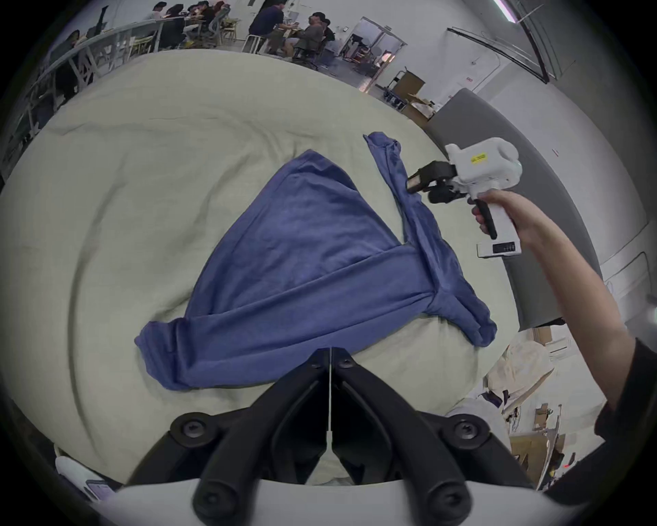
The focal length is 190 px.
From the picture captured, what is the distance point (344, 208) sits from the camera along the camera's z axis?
28.6 centimetres

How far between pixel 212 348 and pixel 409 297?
25.5cm

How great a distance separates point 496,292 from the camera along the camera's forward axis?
510 millimetres

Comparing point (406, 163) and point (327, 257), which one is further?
point (406, 163)

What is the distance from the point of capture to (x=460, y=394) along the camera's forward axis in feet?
0.836

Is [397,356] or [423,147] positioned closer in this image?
[397,356]

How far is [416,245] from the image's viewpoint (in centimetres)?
32.5

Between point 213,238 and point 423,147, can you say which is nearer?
point 213,238

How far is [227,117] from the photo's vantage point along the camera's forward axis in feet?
0.870

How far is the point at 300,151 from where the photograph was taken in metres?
0.306

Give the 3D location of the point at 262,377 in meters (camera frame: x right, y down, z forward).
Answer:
(-0.058, 0.101, 0.147)

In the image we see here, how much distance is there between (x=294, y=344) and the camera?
175 mm

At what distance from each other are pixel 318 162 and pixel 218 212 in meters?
0.185

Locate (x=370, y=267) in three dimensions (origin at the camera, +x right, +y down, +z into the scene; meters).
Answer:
(0.055, 0.005, 0.257)

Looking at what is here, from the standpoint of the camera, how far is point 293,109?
37.4cm

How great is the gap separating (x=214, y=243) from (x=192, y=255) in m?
0.027

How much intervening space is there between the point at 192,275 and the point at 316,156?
0.263 metres

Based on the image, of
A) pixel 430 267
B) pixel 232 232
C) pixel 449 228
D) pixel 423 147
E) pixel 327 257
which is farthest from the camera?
pixel 423 147

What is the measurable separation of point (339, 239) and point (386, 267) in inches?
3.12

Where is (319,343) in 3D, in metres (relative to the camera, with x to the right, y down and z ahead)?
(-0.009, 0.080, 0.185)

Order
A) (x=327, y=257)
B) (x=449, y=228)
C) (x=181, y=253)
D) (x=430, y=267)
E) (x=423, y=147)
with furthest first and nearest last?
(x=423, y=147) → (x=449, y=228) → (x=430, y=267) → (x=327, y=257) → (x=181, y=253)

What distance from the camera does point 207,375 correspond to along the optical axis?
0.413 feet

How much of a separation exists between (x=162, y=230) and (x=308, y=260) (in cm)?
16.9
